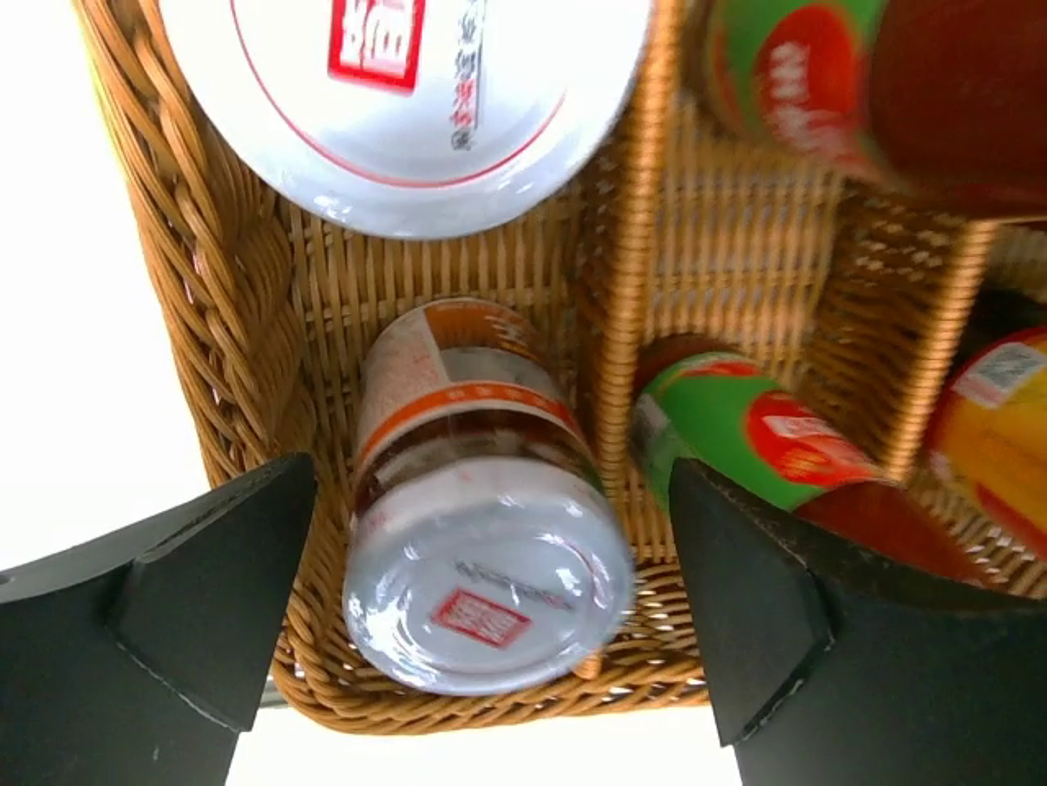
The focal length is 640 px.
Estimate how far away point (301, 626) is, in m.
0.191
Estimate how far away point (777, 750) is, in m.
0.088
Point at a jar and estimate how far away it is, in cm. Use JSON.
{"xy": [488, 577], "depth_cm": 12.6}
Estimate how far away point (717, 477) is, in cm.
12.6
